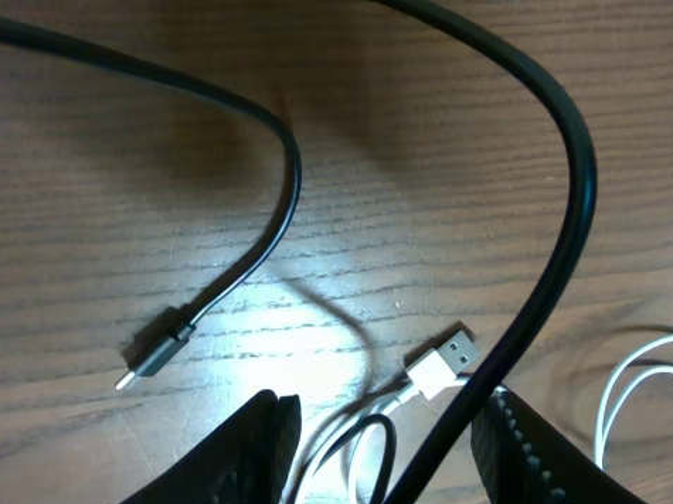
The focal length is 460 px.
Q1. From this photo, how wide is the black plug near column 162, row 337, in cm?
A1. I'd say 1.3 cm.

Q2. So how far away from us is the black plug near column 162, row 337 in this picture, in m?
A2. 0.144 m, roughly.

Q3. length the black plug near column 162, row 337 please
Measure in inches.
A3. That's around 1.3 in.

